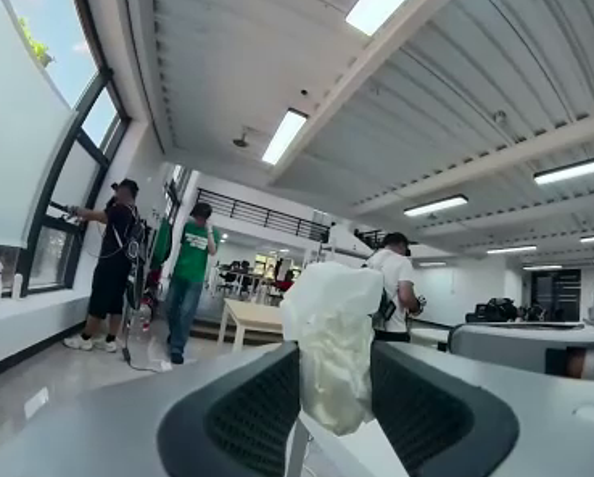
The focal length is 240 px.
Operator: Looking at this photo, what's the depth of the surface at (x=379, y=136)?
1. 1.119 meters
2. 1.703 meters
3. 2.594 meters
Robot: 3
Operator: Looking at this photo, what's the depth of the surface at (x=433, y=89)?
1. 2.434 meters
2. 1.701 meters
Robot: 2
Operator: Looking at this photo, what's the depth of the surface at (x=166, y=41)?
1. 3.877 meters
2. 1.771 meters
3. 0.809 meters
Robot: 2
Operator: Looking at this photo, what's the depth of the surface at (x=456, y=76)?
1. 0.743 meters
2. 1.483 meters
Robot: 2
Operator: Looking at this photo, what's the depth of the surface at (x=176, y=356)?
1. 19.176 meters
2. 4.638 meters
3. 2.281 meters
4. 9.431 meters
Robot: 3
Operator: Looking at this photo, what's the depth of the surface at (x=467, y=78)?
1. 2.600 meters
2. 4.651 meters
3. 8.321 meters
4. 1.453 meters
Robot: 4
